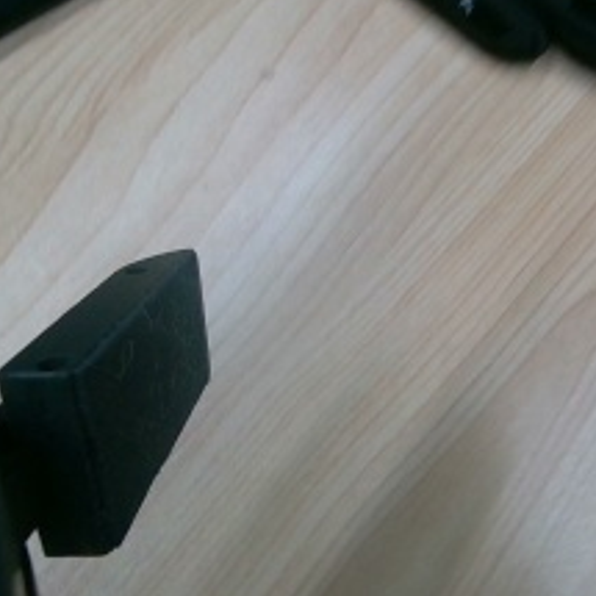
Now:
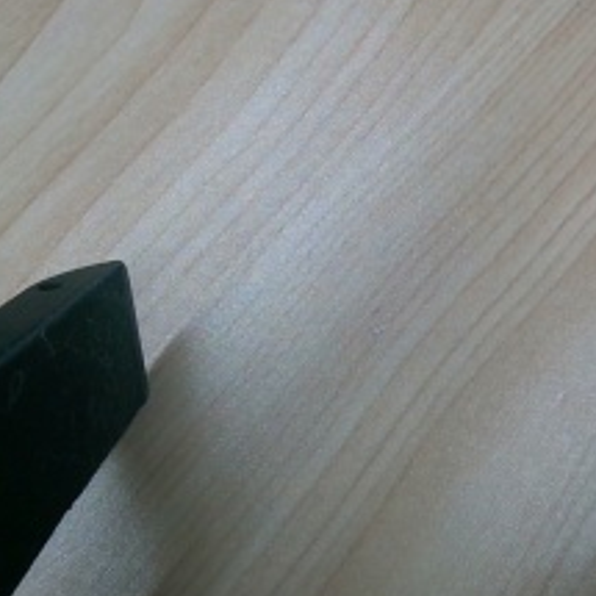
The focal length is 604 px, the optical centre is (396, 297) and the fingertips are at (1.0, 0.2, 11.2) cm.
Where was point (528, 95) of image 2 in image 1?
[435, 292]
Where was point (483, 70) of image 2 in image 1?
[402, 269]
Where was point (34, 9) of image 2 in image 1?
[38, 186]
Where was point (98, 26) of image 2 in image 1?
[92, 206]
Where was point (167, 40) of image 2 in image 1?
[151, 222]
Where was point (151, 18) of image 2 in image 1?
[137, 200]
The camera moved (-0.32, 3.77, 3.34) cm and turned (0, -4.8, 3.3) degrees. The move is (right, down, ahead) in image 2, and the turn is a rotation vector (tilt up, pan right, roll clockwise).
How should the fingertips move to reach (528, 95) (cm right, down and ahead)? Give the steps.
Match in image 1: (435, 292)
Lens distortion: small
Without the rotation = (435, 292) rotated by (0, 4.8, -3.3) degrees = (486, 288)
Parallax in y = 288 - 95 = 193 px
Pixels from centre = 288 - 297 = -9 px
Depth = (focal length × move down - pixels from centre × move ahead) / parallax = (604 × 3.77 - (-9) × 3.34) / 193 = (2277.08 - (-30.06)) / 193 = 2307.14 / 193 = 12.0 cm
Right of the camera = (x - centre x) × depth / focal length = (528 - 396) × 12.0 / 604 = 2.6 cm
Down from the camera = (y - centre y) × depth / focal length = (95 - 297) × 12.0 / 604 = -4.0 cm
Offset = (right, down, depth) - fingertips = (2.6, -4.0, 12.0) - (1.0, 0.2, 11.2) = (1.6, -4.2, 0.8) cm
Between the fingers? no
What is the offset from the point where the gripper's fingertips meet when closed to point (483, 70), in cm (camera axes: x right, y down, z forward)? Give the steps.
Match in image 1: (402, 269)
Lens distortion: small
Without the rotation = (402, 269) rotated by (0, 4.8, -3.3) degrees = (451, 267)
Parallax in y = 267 - 70 = 197 px
Pixels from centre = 267 - 297 = -30 px
Depth = (focal length × move down - pixels from centre × move ahead) / parallax = (604 × 3.77 - (-30) × 3.34) / 197 = (2277.08 - (-100.2)) / 197 = 2377.28 / 197 = 12.1 cm
Right of the camera = (x - centre x) × depth / focal length = (483 - 396) × 12.1 / 604 = 1.7 cm
Down from the camera = (y - centre y) × depth / focal length = (70 - 297) × 12.1 / 604 = -4.5 cm
Offset = (right, down, depth) - fingertips = (1.7, -4.5, 12.1) - (1.0, 0.2, 11.2) = (0.7, -4.7, 0.9) cm
Between the fingers? no
